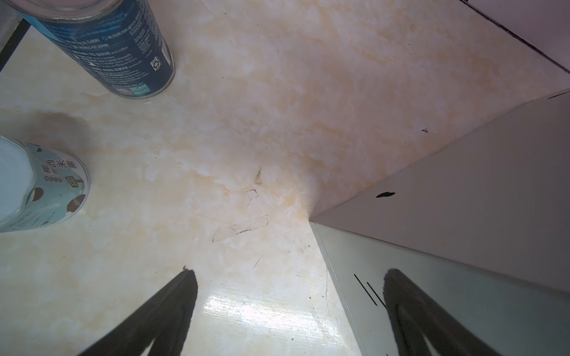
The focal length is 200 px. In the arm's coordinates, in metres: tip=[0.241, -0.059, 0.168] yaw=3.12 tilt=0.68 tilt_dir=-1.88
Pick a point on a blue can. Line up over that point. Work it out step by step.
Blue can: pixel (107, 32)
Spot straight below the gripper: (257, 237)
Gap right in the image ~ -0.125 m
Gap up in the image ~ 0.156 m
Image right, in the arm's axes = (cos(yaw), sin(yaw)) = (cos(3.12), sin(3.12)) = (-1.000, 0.022)
Image up, in the arm's axes = (-sin(yaw), cos(yaw)) = (-0.022, -1.000)
Move = gap right * image right + gap up * image up = -0.125 * (-1.000, 0.022) + 0.156 * (-0.022, -1.000) = (0.122, -0.159) m
Goal = tip + move = (0.241, -0.059) + (0.122, -0.159) = (0.363, -0.218) m
Distance to move = sqrt(0.122**2 + (-0.159)**2) = 0.200 m
Lined up already (within 0.02 m)? 0.200 >= 0.02, so no
